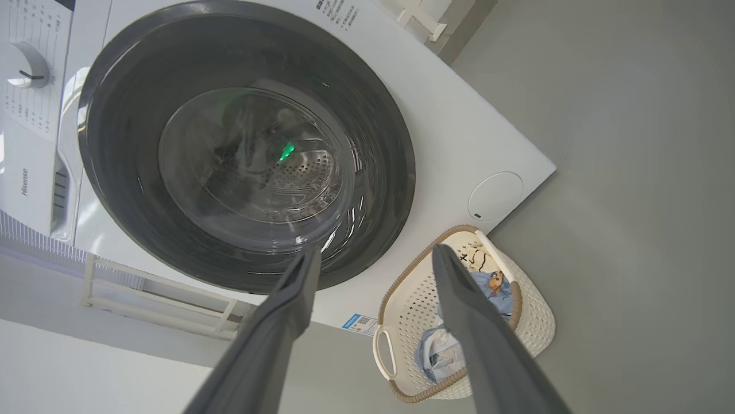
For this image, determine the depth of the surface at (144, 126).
14.5 in.
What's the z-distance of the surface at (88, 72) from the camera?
Roughly 12.9 in.
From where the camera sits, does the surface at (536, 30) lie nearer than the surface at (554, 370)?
No
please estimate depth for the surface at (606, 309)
Close to 14.4 in.
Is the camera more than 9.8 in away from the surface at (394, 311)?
Yes
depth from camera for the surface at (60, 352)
The camera is 37.3 in from the surface at (60, 352).
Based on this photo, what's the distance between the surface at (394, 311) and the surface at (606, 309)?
That's roughly 13.3 in.
